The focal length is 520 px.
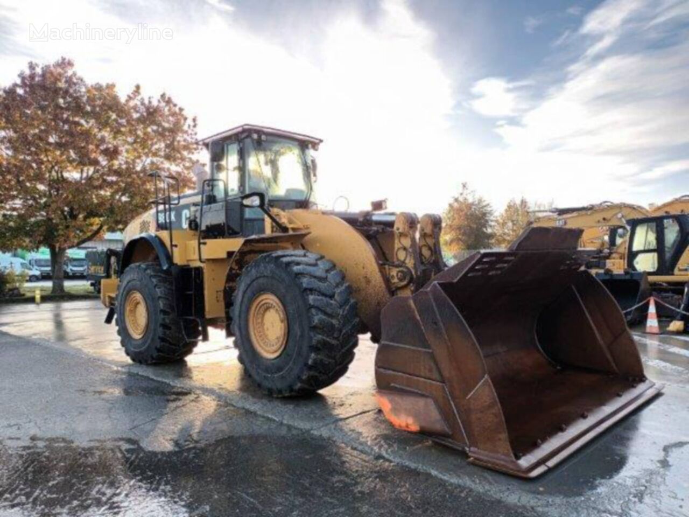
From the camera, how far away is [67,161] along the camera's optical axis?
723 inches

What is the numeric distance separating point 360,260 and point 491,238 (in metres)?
33.1

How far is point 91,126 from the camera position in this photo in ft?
61.7

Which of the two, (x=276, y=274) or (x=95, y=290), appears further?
(x=95, y=290)

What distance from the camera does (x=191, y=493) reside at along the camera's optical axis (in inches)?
126

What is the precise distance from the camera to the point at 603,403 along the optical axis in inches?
170

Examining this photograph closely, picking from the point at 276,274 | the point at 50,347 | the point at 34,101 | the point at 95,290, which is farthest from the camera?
the point at 95,290

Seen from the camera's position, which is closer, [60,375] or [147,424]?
[147,424]

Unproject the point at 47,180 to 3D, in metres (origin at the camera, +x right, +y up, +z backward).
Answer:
(-10.57, 2.78, -18.44)

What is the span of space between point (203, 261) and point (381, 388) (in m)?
3.18

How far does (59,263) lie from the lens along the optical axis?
20547 millimetres

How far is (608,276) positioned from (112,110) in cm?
1738

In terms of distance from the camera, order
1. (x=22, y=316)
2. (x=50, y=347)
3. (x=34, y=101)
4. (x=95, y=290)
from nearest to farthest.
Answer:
(x=50, y=347) → (x=22, y=316) → (x=34, y=101) → (x=95, y=290)

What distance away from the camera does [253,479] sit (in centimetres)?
336

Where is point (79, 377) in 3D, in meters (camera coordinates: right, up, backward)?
(-3.22, -1.45, -6.32)

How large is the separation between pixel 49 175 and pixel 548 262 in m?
19.0

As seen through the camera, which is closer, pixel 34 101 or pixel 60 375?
pixel 60 375

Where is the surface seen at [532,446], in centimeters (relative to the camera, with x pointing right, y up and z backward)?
(124, -124, -344)

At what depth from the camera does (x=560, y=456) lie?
342 cm

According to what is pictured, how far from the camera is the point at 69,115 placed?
1845cm

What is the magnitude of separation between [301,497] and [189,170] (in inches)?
777

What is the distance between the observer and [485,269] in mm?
3777

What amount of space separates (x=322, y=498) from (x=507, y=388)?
2.07 m
